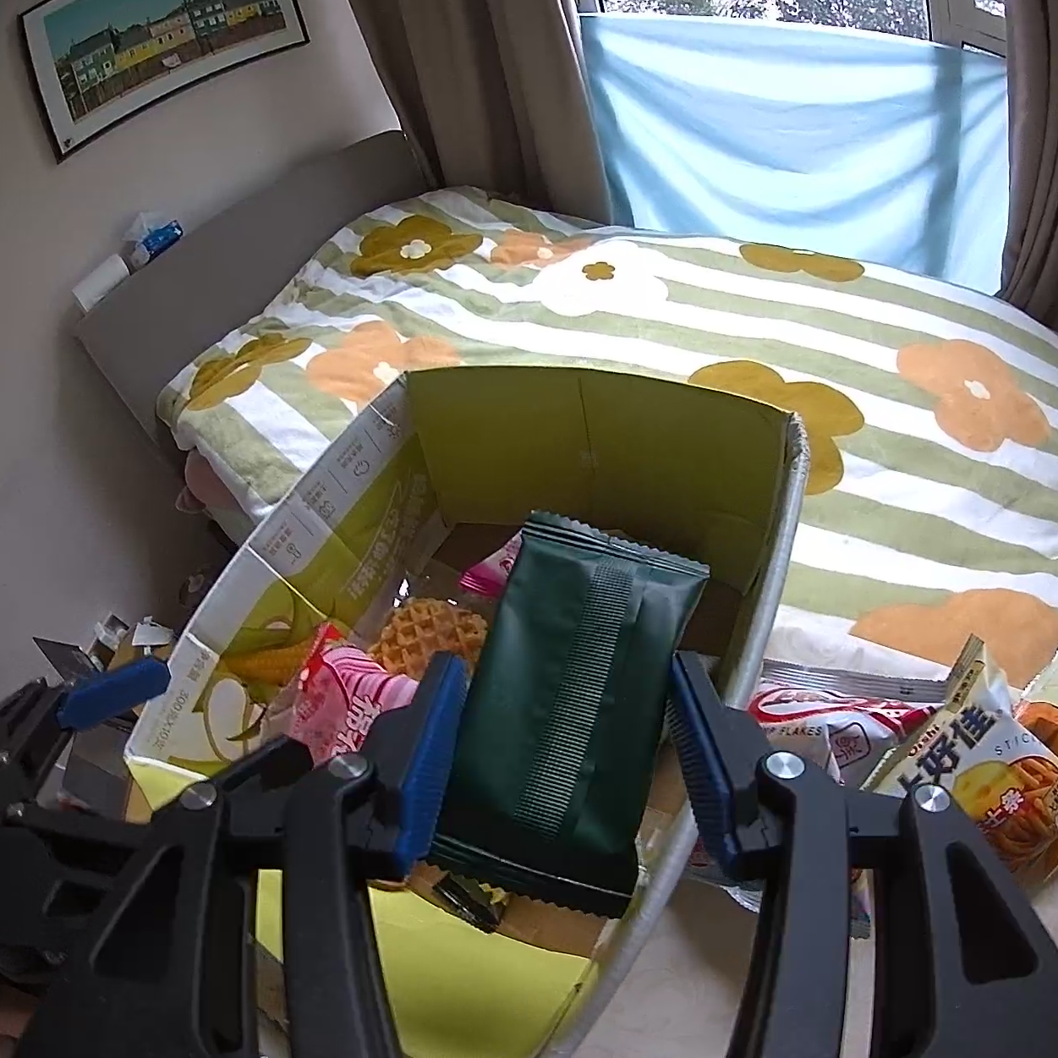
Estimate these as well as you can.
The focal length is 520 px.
To fit around the dark green packet, the fingers should spread 0.040 metres.
Ranking the flowered bed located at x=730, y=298 and the dark green packet by depth, the farther comes out as the flowered bed.
